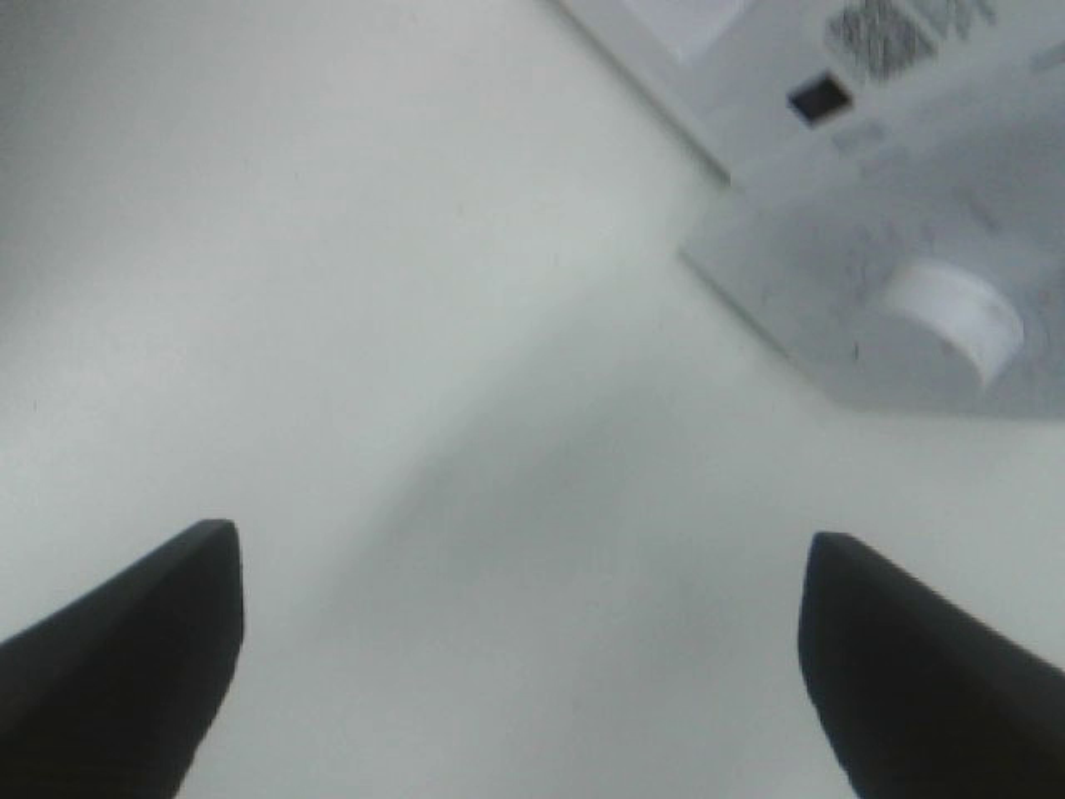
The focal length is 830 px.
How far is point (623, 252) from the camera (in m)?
0.30
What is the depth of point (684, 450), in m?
0.30
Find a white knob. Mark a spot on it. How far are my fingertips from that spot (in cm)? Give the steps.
Where the fingertips would meet: at (534, 586), depth: about 12.0 cm
White knob: at (949, 325), depth: about 19.8 cm
Forward = object depth - fingertip depth = 19.8 - 12.0 = 7.8 cm
Right of the fingertips: about 9.8 cm
Down from the fingertips: about -4.2 cm
Straight-line distance = sqrt(forward^2 + right^2 + down^2) = sqrt(7.8^2 + 9.8^2 + (-4.2)^2) = 13.2 cm
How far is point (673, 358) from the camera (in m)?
0.31
